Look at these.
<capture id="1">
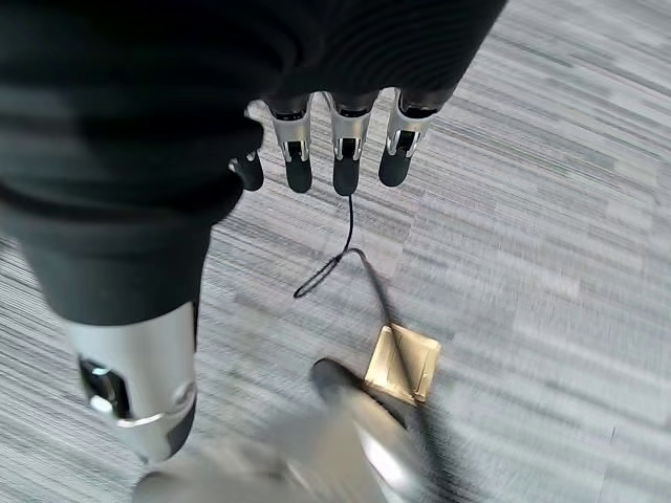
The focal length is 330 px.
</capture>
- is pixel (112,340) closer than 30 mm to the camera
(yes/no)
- no
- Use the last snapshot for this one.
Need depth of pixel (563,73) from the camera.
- 717 mm
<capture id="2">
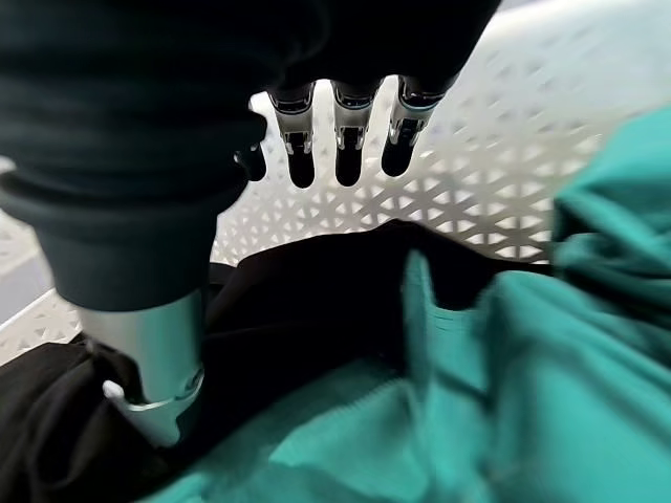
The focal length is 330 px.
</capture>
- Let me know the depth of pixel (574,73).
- 160 mm
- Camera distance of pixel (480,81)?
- 180 mm
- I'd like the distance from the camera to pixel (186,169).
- 60 mm
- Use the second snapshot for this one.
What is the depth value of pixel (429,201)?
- 223 mm
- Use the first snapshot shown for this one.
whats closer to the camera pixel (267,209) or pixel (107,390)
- pixel (107,390)
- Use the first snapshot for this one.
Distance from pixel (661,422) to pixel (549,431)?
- 216 mm
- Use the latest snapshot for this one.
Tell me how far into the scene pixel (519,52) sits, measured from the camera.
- 164 mm
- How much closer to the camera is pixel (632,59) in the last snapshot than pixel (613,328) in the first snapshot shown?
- 467 mm
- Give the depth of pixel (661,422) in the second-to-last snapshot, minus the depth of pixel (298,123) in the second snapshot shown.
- 425 mm
